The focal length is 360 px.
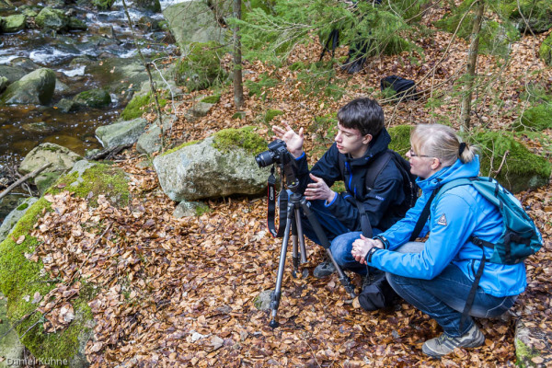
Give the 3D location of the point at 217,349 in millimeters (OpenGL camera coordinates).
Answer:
(-550, -1555, -3428)

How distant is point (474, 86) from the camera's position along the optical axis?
167 inches

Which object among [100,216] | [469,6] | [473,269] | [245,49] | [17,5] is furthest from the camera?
[17,5]

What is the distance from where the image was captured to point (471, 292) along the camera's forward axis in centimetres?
262

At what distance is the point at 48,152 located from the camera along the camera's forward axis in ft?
28.8

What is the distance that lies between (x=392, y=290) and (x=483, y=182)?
1345mm

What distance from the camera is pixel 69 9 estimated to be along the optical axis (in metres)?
19.5

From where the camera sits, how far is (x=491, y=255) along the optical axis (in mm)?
2543

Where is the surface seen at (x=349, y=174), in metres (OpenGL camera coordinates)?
(0.75, 0.10, -3.72)

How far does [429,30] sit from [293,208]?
3.31m

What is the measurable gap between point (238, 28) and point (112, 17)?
51.2ft

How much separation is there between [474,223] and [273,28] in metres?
3.65

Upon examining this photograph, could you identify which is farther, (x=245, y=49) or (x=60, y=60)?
(x=60, y=60)

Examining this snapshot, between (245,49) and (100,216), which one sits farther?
(245,49)

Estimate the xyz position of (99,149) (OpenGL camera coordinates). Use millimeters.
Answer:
(-4611, 903, -9523)

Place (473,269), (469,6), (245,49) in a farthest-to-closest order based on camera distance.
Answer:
1. (245,49)
2. (469,6)
3. (473,269)

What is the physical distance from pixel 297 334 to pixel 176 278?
6.09ft

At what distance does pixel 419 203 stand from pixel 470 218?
66cm

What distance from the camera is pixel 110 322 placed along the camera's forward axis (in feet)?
13.9

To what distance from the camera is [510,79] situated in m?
4.34

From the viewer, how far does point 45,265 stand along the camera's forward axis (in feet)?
15.8

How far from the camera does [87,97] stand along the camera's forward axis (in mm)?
11852

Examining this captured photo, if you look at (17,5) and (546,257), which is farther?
(17,5)
